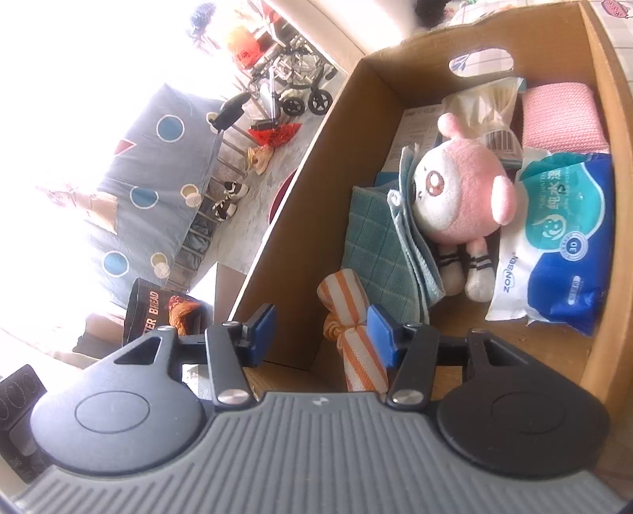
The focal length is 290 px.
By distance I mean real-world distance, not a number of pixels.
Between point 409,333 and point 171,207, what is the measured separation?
7.482ft

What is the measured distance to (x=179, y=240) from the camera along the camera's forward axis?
6.947 ft

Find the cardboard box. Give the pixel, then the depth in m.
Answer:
(396, 119), 0.364 m

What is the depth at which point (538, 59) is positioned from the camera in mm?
186

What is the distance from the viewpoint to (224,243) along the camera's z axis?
212.0 cm

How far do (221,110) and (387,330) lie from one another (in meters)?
1.957

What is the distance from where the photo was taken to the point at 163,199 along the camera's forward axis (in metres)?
1.987

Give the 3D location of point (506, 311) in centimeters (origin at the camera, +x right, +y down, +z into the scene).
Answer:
(13.2, 5.2, 17.6)

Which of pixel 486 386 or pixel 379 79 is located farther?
pixel 379 79

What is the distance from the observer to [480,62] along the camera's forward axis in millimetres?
236

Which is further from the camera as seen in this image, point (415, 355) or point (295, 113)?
point (295, 113)

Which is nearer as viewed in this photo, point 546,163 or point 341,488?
point 341,488

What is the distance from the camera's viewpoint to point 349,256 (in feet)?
1.042

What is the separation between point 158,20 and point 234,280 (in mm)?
2442

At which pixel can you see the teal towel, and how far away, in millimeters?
(376,254), 306 millimeters

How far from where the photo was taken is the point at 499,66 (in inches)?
8.88

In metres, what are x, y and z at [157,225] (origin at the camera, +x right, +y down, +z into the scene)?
(-1.227, -0.100, 1.990)

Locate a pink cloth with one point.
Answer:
[561,115]

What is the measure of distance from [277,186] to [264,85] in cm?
64.4

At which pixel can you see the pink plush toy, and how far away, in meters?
[454, 190], 0.198 meters

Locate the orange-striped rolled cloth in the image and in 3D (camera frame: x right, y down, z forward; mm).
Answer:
[355, 335], at (32, 87, 254)

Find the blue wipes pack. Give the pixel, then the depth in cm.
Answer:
(561, 238), 15.3 cm

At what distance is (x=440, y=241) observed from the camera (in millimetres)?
225
